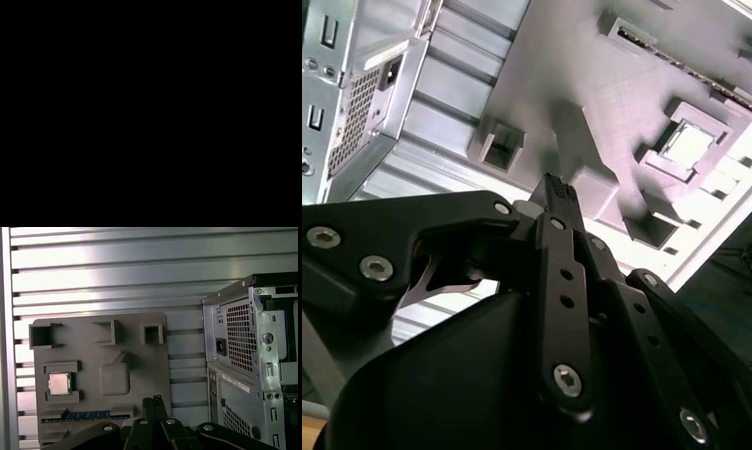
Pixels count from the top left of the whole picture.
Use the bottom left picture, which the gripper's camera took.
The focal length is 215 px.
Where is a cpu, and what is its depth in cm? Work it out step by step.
Pixel: (59, 384)
Edges: (48, 384), (70, 384)
Size in pixels = 70 − 48 = 22 px
True size ≈ 3.4 cm
Depth = focal length × true size ÷ size in pixels = 215 × 3.4 ÷ 22 = 33.2 cm
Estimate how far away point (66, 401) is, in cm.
33.7
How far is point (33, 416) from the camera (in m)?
0.354
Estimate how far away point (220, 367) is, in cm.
30.1
